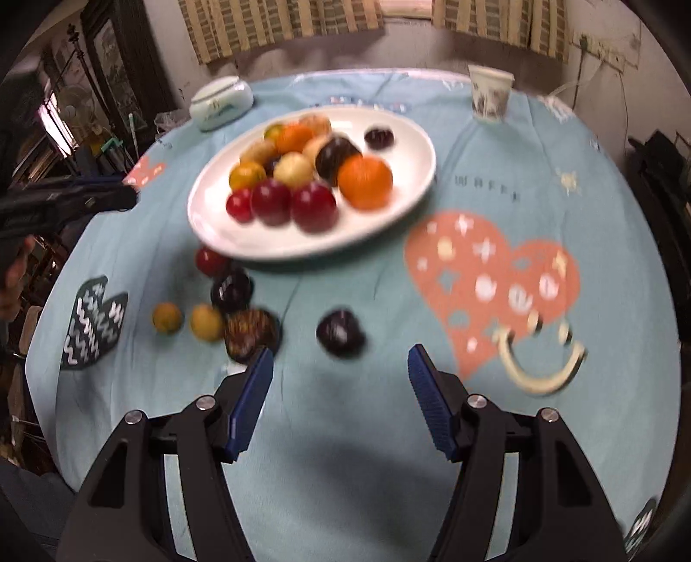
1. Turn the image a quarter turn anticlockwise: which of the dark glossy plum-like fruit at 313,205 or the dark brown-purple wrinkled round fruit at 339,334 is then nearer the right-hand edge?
the dark brown-purple wrinkled round fruit
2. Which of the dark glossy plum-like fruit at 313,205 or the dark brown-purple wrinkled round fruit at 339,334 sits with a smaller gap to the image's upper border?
the dark glossy plum-like fruit
